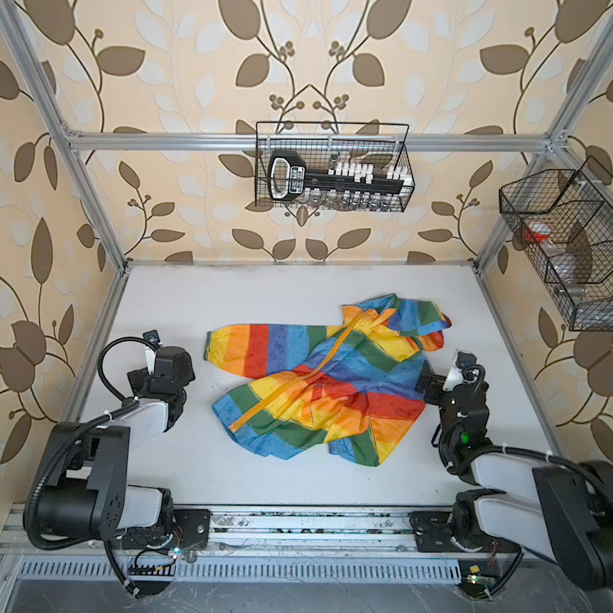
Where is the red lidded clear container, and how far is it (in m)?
(536, 232), 0.819 m
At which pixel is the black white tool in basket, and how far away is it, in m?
(289, 178), 0.849 m
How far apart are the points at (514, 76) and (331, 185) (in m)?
0.457
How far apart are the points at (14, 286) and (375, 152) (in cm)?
86.8
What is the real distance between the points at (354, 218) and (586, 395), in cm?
70.7
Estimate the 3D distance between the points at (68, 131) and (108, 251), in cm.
37.5
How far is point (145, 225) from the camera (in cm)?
115.7
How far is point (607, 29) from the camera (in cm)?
75.3
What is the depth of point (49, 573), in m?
0.713
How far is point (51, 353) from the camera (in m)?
0.913
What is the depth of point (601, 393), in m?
0.809
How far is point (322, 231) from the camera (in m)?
1.166
